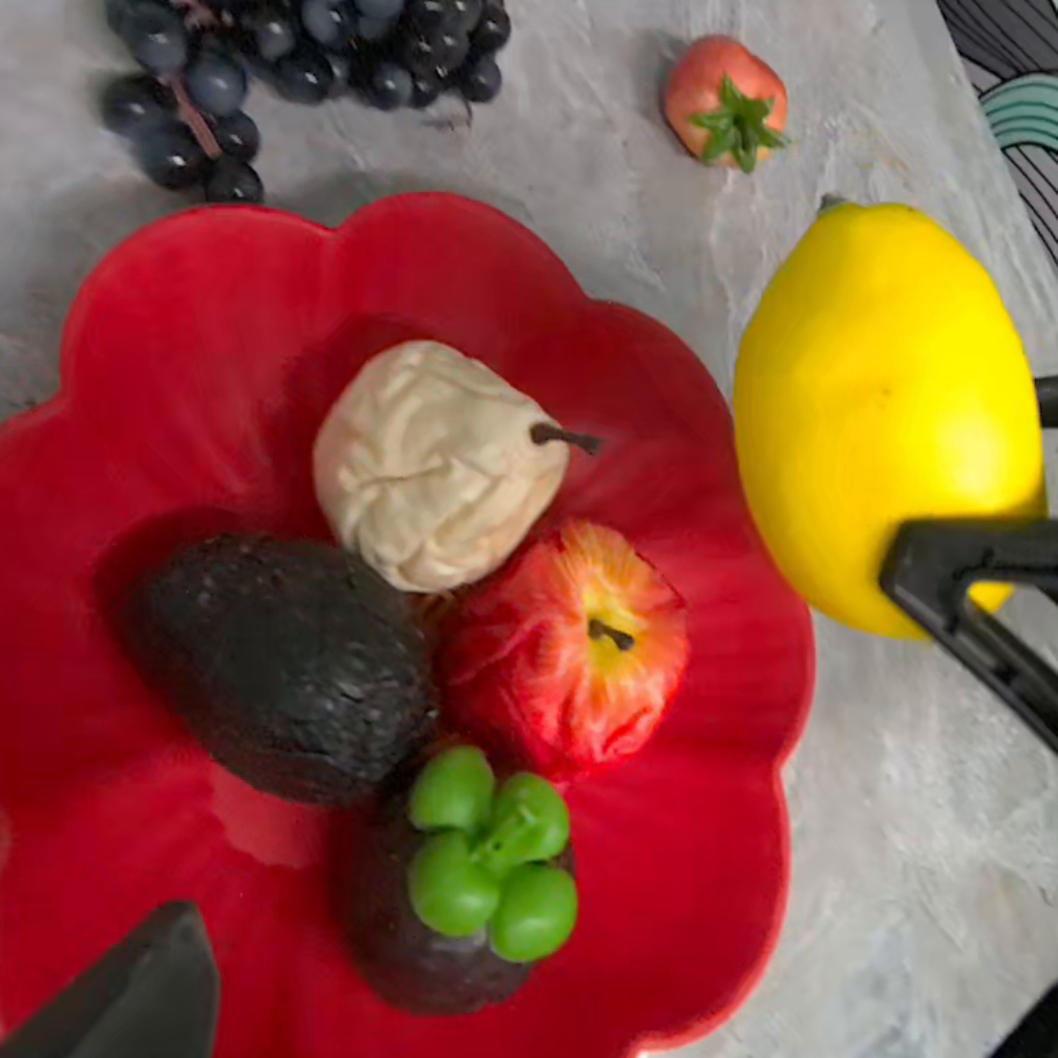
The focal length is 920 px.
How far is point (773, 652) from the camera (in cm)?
32.4
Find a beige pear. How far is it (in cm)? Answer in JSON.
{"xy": [427, 461], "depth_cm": 24.7}
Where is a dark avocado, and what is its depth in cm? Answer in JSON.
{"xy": [284, 668], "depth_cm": 22.1}
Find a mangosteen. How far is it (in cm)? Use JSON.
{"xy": [454, 903], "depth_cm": 21.8}
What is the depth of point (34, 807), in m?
0.193
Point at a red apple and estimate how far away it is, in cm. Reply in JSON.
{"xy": [569, 645], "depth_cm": 25.1}
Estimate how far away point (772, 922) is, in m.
0.275
